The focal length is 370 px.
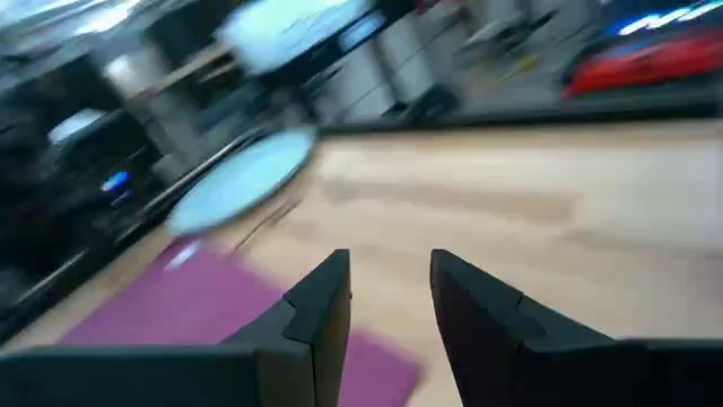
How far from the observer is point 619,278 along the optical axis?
0.684 feet

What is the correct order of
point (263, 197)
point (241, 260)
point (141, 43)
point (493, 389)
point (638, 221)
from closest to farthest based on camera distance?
point (493, 389) → point (638, 221) → point (241, 260) → point (263, 197) → point (141, 43)

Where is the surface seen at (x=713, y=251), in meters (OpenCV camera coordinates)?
(0.192, 0.026, 0.197)

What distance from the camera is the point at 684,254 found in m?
0.203

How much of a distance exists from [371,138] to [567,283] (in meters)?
0.378

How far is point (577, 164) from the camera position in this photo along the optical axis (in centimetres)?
30.1

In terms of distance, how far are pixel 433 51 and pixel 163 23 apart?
2.169 meters

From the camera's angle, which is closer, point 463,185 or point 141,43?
point 463,185

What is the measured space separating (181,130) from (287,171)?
2417 millimetres

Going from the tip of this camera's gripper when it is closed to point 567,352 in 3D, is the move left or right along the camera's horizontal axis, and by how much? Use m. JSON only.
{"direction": "right", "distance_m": 0.018}

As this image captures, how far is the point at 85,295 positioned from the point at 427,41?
3309mm

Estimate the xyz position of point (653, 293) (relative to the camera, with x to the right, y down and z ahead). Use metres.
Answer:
(0.157, 0.048, 0.194)

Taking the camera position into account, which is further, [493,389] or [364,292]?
[364,292]

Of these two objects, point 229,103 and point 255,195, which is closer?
point 255,195

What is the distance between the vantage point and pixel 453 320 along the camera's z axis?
86mm

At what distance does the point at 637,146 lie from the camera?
0.940 ft

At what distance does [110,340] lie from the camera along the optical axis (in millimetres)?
408

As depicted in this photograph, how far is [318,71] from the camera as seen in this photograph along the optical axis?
1.564 meters

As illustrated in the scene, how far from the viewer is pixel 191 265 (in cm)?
47.1

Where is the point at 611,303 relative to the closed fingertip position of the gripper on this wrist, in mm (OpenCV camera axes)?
(128, 36, 90)

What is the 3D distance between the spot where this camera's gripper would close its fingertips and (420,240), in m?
0.210

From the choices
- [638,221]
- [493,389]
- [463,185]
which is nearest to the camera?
[493,389]

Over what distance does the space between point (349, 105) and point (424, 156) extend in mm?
3111

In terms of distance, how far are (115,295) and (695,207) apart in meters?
0.622

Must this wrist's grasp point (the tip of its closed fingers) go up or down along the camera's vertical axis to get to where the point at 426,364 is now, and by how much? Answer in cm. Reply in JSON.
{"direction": "down", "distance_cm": 7.8}

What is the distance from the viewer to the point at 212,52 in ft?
8.583

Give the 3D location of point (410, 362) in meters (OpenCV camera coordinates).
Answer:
(0.031, 0.098, 0.226)
